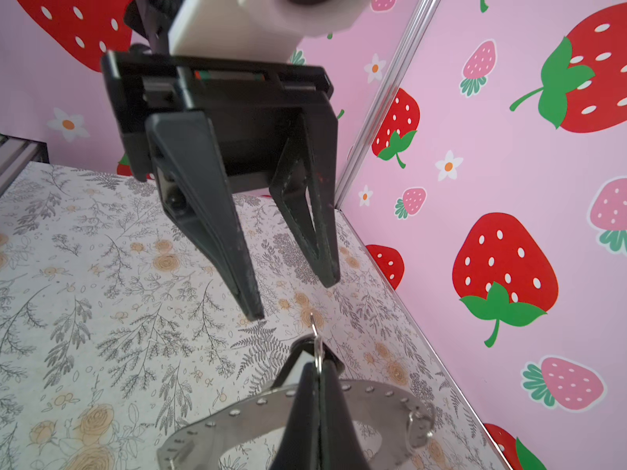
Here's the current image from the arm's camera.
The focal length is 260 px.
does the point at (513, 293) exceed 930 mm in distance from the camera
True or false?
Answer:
false
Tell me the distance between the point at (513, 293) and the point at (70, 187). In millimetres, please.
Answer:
It comes to 816 mm.
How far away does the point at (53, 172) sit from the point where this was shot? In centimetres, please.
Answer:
Looks like 51.0 cm.
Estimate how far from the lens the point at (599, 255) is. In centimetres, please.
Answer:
Somewhere near 36.0 cm.
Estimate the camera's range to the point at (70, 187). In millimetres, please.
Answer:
The depth is 497 mm.
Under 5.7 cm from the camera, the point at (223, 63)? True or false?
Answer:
false
